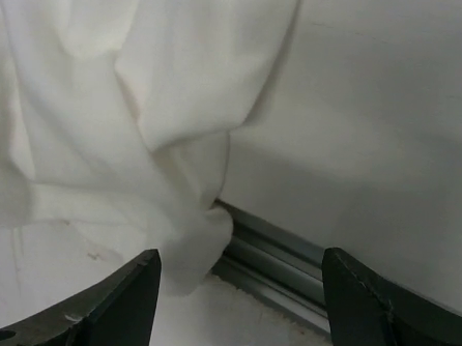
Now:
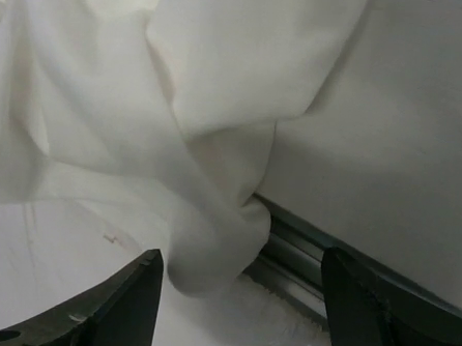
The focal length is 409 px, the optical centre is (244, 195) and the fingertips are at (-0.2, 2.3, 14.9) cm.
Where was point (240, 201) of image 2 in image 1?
[204, 206]
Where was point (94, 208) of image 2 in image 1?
[79, 227]
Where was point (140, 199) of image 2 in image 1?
[119, 213]
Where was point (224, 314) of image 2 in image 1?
[197, 313]
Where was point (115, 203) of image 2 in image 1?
[96, 219]
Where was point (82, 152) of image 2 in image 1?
[64, 171]
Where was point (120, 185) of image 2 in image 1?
[99, 200]
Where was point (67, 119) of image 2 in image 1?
[54, 143]
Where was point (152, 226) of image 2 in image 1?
[130, 237]
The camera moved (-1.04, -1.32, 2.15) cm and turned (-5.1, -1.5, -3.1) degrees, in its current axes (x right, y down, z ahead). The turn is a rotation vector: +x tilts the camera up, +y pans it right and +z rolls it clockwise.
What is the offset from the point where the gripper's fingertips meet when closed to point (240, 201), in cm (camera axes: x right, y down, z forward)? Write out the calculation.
Same point in image 1: (204, 206)
Lens distortion: small
Corrected for the turn = (204, 206) rotated by (5.1, 1.5, 3.1) degrees = (215, 168)
Parallax in y = 168 - 201 = -33 px
Pixels from centre = 168 - 195 = -27 px
Depth = (focal length * move down - pixels from centre * move ahead) / parallax = (409 * (-1.32) - (-27) * 2.15) / (-33) = (-539.88 - (-58.05)) / (-33) = -481.83 / (-33) = 14.6 cm
Right of the camera = (x - centre x) * depth / focal length = (240 - 244) * 14.6 / 409 = -0.1 cm
Down from the camera = (y - centre y) * depth / focal length = (201 - 195) * 14.6 / 409 = 0.2 cm
From the fingertips = (right, down, depth) - fingertips = (-0.1, 0.2, 14.6) - (-0.2, 2.3, 14.9) = (0.1, -2.1, -0.3) cm
If I closed now, would that point be between the fingertips? maybe
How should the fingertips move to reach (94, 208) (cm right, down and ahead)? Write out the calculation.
Same point in image 1: (79, 227)
Lens distortion: small
Corrected for the turn = (79, 227) rotated by (5.1, 1.5, 3.1) degrees = (91, 182)
Parallax in y = 182 - 208 = -26 px
Pixels from centre = 182 - 195 = -13 px
Depth = (focal length * move down - pixels from centre * move ahead) / parallax = (409 * (-1.32) - (-13) * 2.15) / (-26) = (-539.88 - (-27.95)) / (-26) = -511.93 / (-26) = 19.7 cm
Right of the camera = (x - centre x) * depth / focal length = (94 - 244) * 19.7 / 409 = -7.2 cm
Down from the camera = (y - centre y) * depth / focal length = (208 - 195) * 19.7 / 409 = 0.6 cm
From the fingertips = (right, down, depth) - fingertips = (-7.2, 0.6, 19.7) - (-0.2, 2.3, 14.9) = (-7.0, -1.7, 4.8) cm
If I closed now, would that point be between the fingertips? no
